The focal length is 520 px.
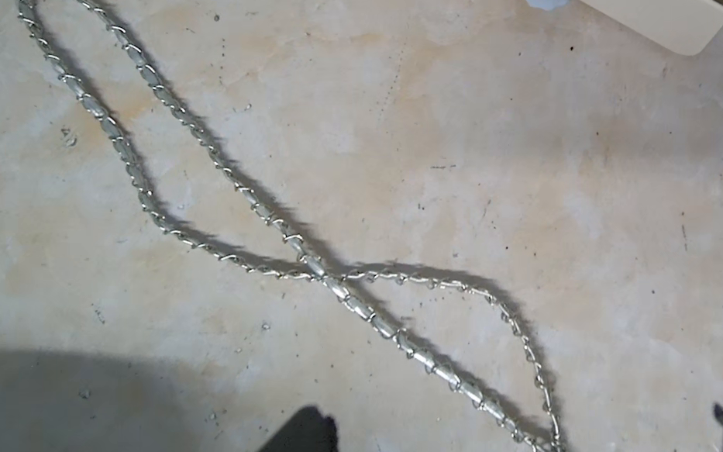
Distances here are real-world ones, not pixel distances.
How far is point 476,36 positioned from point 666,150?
0.379 feet

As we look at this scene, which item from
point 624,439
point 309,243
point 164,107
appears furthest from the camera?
point 164,107

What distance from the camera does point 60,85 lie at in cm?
31.6

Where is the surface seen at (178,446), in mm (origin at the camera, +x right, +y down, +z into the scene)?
(-75, 88, 280)

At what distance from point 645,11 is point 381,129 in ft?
0.474

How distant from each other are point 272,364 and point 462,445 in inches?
3.72

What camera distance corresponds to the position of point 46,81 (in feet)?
1.045

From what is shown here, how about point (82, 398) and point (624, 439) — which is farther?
point (82, 398)

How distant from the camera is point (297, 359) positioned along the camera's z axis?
271 mm

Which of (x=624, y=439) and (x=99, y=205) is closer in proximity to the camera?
(x=624, y=439)

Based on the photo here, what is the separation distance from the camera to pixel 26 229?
0.310 meters

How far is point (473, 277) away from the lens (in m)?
0.255

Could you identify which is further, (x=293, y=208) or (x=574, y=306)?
(x=293, y=208)

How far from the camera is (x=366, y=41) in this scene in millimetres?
280

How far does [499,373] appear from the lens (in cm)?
24.8

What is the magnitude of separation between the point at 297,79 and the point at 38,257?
144 millimetres

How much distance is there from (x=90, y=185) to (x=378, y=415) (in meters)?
0.179

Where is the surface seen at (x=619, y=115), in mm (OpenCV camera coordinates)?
(132, -52, 243)

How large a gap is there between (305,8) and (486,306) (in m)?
0.177

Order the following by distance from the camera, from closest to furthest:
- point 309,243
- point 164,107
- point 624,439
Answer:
1. point 624,439
2. point 309,243
3. point 164,107

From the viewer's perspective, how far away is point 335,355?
26.7 cm

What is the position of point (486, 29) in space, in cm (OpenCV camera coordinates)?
(6.6, -9.9, 26.5)

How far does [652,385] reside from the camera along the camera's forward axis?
22.9 cm
